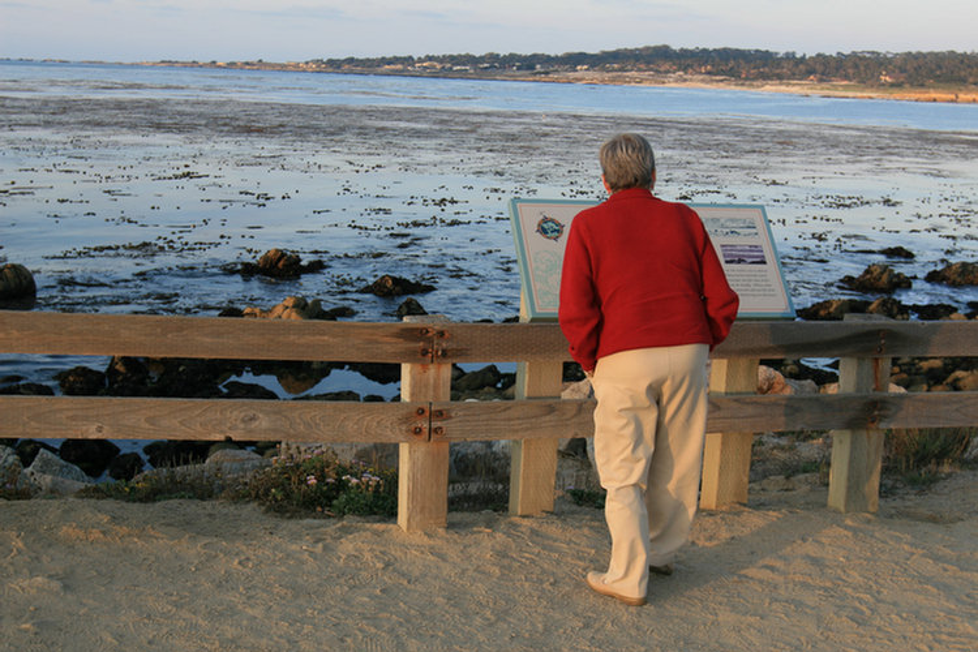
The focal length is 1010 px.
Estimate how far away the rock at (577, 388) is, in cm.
941.4
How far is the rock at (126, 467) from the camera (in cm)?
910.9
